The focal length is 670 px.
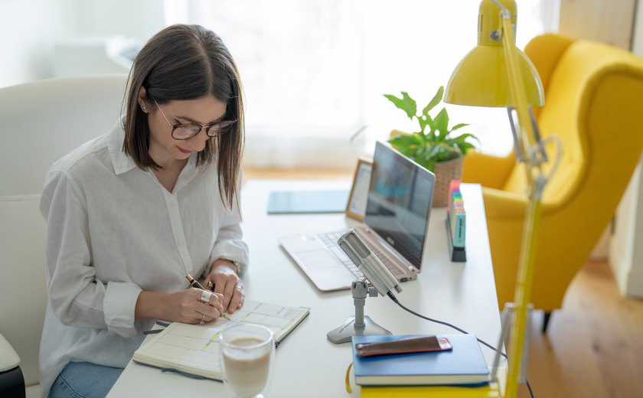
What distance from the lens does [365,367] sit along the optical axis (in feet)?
3.54

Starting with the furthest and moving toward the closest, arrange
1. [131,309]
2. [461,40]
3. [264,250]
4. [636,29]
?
[461,40]
[636,29]
[264,250]
[131,309]

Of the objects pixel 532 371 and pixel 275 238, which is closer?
pixel 275 238

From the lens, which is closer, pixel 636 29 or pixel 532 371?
pixel 532 371

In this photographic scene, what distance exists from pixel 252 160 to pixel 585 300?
2230 millimetres

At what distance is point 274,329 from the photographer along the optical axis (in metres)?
1.26

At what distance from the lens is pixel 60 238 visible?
1330mm

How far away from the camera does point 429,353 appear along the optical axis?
1.12m

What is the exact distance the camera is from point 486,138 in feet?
13.0

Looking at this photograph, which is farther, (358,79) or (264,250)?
(358,79)

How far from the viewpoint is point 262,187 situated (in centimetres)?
219

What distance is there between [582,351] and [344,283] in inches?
56.5

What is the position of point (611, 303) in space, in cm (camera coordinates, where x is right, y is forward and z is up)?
(125, 288, -45)

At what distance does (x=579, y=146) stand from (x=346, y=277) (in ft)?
3.93

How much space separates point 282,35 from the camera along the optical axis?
13.5ft

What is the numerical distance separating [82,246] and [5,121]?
43 cm

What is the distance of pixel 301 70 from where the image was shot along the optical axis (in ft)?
13.7

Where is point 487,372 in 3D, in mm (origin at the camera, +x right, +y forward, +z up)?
(266, 1069, -277)

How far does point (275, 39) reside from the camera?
412 centimetres

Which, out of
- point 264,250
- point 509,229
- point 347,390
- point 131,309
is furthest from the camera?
point 509,229

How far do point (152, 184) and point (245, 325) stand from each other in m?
0.51

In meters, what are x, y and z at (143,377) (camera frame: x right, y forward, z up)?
(-0.30, 1.13, -0.30)

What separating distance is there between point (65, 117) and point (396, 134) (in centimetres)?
110
